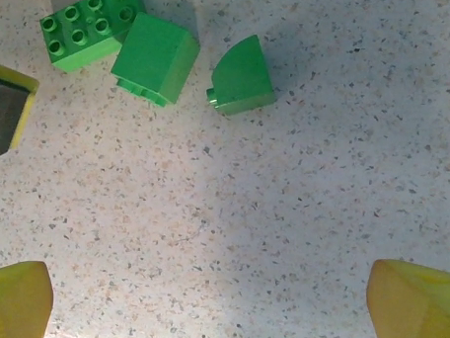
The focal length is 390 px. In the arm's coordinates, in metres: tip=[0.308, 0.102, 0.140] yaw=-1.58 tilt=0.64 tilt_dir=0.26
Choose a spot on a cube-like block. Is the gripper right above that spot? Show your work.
Cube-like block: pixel (154, 59)
Going straight down, the gripper lands at: (252, 233)
Error right in the picture ≈ -0.048 m
Error up in the picture ≈ 0.094 m
Picture right, in the arm's axes = (cos(yaw), sin(yaw)) = (cos(-1.58), sin(-1.58)) = (-0.009, -1.000)
Picture up, in the arm's axes = (-sin(yaw), cos(yaw)) = (1.000, -0.009)
Move = error right × picture right + error up × picture up = -0.048 × (-0.009, -1.000) + 0.094 × (1.000, -0.009) = (0.094, 0.047) m
Target = tip + move = (0.308, 0.102) + (0.094, 0.047) = (0.402, 0.149) m
Distance to move = √(0.094² + 0.047²) = 0.105 m
Lined up (within 0.02 m)? 0.105 ≥ 0.02, so no
